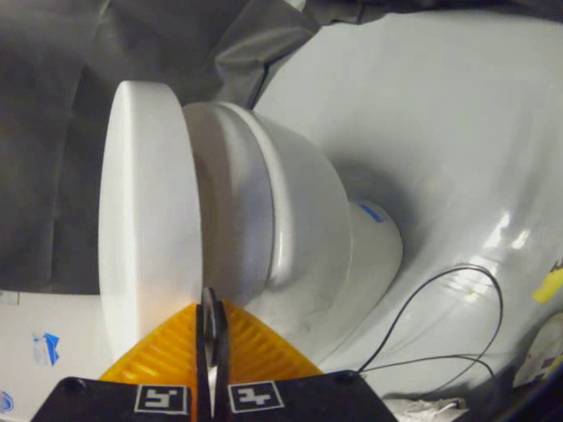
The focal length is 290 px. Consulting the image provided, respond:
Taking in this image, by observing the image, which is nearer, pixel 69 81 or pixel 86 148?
pixel 69 81

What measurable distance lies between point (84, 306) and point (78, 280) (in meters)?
0.634

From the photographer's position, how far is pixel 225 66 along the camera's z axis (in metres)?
0.850

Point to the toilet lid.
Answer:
(146, 213)

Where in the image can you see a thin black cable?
(500,302)

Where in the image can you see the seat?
(222,195)

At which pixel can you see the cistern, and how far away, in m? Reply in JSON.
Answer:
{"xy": [30, 356], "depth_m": 0.272}

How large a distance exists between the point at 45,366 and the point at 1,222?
690 millimetres

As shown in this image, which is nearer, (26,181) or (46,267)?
(26,181)

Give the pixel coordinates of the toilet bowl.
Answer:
[307, 223]

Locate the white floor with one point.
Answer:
[459,133]

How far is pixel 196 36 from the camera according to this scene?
72.4cm

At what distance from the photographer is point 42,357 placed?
28.7 centimetres

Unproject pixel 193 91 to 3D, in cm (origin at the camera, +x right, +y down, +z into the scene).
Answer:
(-27.8, -46.0, 85.1)

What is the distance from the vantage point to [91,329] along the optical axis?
41.2cm

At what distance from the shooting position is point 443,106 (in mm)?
447

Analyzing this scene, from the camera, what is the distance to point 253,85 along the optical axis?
91.8cm

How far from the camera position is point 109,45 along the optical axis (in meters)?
0.590

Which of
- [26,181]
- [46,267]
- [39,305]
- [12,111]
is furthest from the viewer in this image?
[46,267]

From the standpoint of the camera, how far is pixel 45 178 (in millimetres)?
678

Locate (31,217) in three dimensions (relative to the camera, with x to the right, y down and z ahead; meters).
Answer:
(-0.819, 0.043, 0.691)

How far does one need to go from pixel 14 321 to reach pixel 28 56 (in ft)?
2.638

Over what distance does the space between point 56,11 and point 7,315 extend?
2.980 ft
